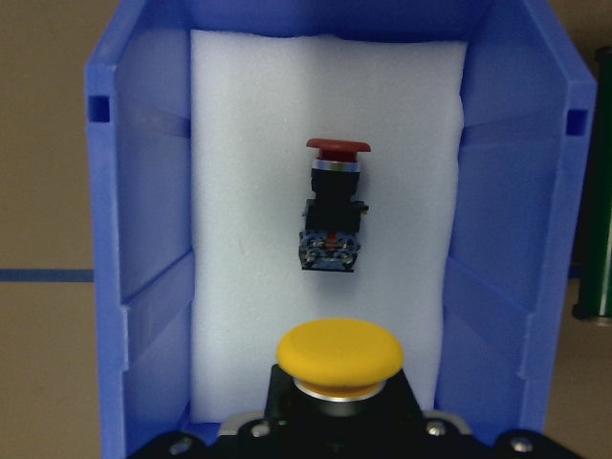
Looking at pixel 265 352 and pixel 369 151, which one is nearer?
pixel 369 151

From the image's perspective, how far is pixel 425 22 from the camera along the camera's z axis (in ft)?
0.859

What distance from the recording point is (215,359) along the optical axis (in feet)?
1.000

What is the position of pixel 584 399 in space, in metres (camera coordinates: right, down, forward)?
(0.220, 0.134, 0.352)

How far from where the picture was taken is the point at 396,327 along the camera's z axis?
0.997 feet

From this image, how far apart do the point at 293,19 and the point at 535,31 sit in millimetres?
133

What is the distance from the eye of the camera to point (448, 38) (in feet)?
0.894

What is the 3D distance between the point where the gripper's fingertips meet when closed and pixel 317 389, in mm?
29

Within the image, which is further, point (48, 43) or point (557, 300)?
point (48, 43)

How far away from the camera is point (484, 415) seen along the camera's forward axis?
0.238m

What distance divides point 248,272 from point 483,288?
14.6 centimetres

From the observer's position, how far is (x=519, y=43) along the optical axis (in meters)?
0.212

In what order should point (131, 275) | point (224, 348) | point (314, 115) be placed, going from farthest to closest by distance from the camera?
1. point (224, 348)
2. point (314, 115)
3. point (131, 275)

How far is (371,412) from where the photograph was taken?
0.122 m

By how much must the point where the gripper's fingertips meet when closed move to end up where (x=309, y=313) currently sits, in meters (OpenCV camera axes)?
(-0.012, -0.002, 0.141)

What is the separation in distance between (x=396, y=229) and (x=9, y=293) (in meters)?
0.285

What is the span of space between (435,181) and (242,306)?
15.3cm

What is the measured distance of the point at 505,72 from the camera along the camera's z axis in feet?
0.742

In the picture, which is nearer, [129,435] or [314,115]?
[129,435]

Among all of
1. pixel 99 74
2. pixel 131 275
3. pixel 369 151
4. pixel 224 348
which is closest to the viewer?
pixel 99 74

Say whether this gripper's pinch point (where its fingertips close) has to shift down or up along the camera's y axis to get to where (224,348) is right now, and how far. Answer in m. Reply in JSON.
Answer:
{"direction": "down", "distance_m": 0.023}

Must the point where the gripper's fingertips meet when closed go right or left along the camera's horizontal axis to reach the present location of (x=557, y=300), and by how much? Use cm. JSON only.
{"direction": "right", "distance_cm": 9.5}

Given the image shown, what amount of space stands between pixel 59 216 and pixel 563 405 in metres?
0.412

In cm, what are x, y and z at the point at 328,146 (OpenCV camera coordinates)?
(1.1, -4.7, 24.8)

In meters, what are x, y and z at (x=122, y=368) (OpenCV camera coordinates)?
(-0.081, 0.060, 0.193)

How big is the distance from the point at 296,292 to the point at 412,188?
0.103 meters

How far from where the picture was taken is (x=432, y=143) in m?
0.284
